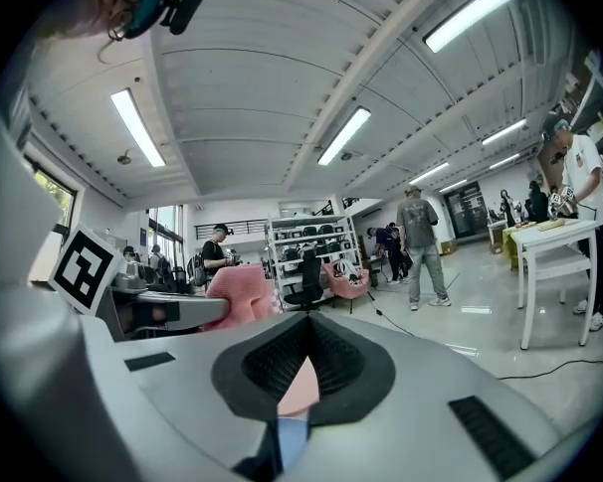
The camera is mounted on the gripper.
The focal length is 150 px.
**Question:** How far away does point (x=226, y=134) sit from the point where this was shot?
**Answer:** 183.0 centimetres.

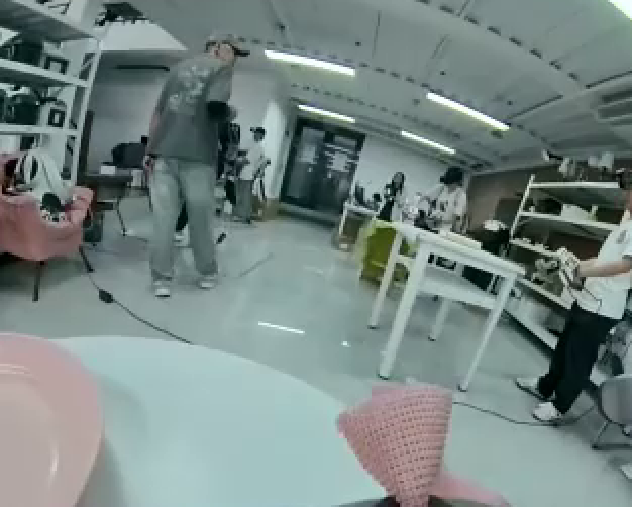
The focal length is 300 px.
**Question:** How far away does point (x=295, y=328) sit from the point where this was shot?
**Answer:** 194.4 centimetres.

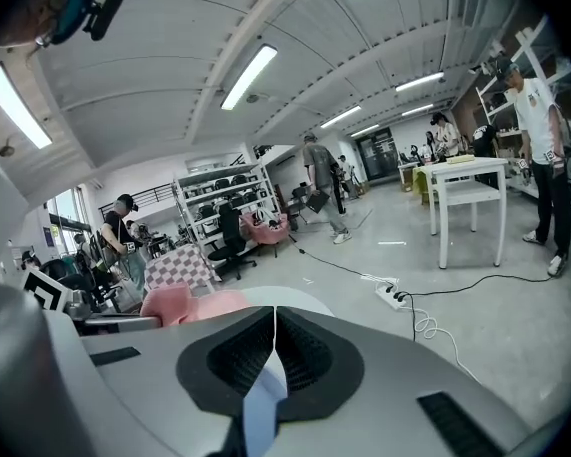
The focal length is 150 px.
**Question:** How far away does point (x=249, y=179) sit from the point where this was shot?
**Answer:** 336.0 centimetres.

